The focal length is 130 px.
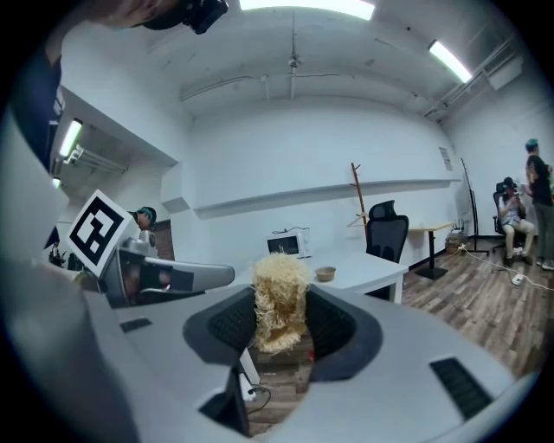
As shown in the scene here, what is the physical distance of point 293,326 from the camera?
0.310 feet

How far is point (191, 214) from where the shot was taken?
156.0 centimetres

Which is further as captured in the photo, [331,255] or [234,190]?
[234,190]

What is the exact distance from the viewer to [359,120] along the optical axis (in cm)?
163.9

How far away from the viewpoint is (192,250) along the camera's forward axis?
1505mm

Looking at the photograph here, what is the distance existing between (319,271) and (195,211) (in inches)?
68.70

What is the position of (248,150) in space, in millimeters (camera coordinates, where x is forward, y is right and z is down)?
(1630, -434, -936)

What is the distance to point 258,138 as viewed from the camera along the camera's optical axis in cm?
164.4

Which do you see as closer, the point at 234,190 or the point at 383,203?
the point at 383,203

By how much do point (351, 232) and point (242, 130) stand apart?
213.4 centimetres

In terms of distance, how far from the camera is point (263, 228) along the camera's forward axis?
1.68m

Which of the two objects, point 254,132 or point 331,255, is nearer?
point 331,255

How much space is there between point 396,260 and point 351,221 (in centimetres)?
88.7

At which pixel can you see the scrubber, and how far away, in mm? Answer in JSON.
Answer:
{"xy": [279, 298], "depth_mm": 93}

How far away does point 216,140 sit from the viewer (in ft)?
5.46

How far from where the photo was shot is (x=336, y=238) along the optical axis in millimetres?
1644

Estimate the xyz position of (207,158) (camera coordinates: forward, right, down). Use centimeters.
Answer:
(164.4, -106.2, -88.2)

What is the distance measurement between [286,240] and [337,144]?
1.50 metres
